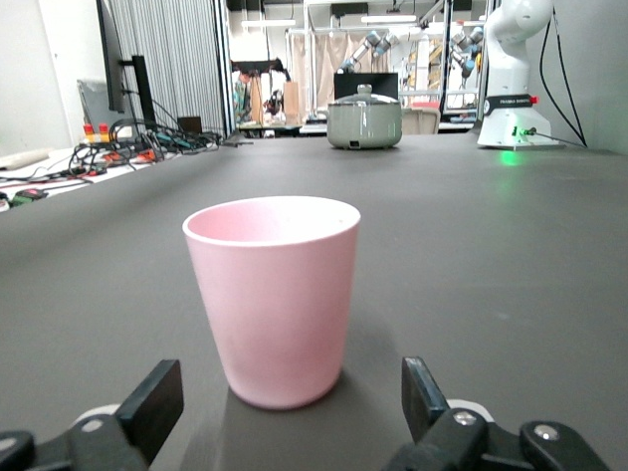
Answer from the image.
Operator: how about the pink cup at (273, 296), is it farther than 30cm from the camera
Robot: No.
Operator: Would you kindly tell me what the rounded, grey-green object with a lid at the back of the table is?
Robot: A cooking pot
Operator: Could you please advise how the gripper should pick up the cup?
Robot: Grip its sides gently
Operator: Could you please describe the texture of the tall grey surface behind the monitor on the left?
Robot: Vertical ridges
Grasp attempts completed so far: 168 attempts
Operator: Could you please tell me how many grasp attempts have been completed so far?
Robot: 168 attempts
